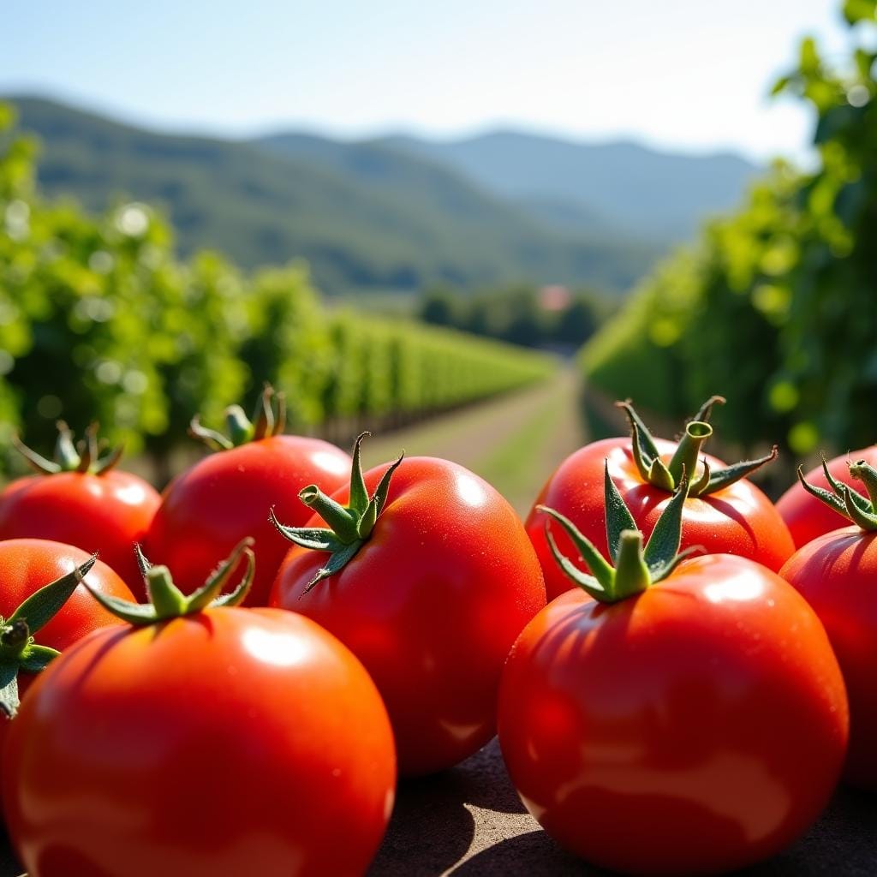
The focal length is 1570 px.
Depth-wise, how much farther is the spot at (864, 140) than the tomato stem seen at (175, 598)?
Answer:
Roughly 87 millimetres
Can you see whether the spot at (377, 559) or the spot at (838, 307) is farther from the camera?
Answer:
The spot at (838, 307)
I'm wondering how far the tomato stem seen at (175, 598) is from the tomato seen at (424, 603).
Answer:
Roughly 56 millimetres
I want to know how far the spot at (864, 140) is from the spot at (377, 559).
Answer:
Roughly 192 millimetres
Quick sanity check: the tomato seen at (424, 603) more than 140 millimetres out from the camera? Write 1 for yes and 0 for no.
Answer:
1
